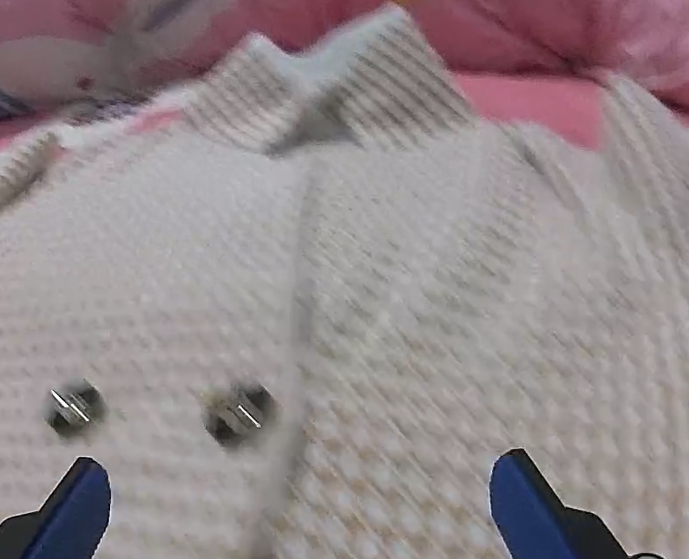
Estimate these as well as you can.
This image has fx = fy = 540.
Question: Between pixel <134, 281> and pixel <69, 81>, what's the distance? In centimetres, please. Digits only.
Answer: 51.7

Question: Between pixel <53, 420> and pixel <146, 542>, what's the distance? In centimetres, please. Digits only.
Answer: 7.9

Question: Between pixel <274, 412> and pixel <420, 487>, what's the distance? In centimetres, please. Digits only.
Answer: 6.0

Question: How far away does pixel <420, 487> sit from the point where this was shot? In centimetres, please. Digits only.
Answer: 17.2

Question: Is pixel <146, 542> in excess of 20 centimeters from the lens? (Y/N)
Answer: N

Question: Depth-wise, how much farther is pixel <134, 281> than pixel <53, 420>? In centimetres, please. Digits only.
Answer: 7.2

